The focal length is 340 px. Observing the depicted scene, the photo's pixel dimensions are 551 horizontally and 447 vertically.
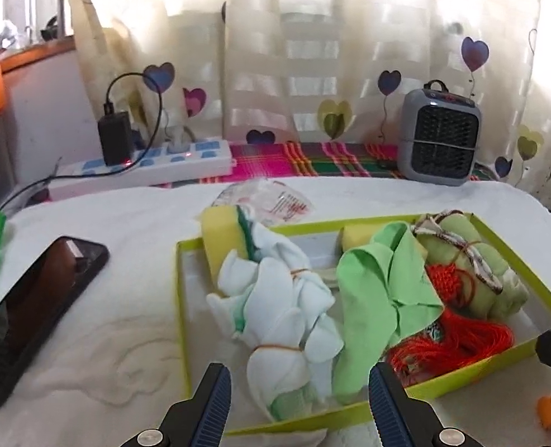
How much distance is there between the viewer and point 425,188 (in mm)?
428

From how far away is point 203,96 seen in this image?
489 mm

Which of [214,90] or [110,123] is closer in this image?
[110,123]

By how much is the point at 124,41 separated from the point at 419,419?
0.484 meters

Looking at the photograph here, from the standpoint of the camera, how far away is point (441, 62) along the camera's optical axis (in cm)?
48.9

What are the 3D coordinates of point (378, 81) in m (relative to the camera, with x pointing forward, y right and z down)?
(0.484, 0.151, -0.225)

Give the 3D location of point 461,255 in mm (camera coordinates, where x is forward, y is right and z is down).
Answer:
(237, 143, 20)

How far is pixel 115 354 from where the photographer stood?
0.198m

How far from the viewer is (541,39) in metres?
0.408

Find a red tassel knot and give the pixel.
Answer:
(457,342)

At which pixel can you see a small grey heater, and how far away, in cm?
(440,138), 41.3 cm

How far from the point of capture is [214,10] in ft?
1.378

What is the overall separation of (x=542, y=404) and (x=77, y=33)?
2.072ft

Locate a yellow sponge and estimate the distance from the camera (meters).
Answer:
[223,239], 0.199 meters

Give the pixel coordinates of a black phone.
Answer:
(33,310)

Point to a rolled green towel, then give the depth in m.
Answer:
[477, 259], 0.227 m

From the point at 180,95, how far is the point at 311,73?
192 millimetres

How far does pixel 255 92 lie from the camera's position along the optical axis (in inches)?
18.94

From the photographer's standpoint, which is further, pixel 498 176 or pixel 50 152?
pixel 498 176

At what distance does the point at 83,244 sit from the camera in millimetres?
268

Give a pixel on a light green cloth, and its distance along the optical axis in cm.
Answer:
[374, 293], 18.5 cm

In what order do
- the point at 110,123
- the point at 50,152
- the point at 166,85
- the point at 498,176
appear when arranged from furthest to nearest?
the point at 498,176, the point at 50,152, the point at 166,85, the point at 110,123

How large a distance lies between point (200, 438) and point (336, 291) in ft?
0.602
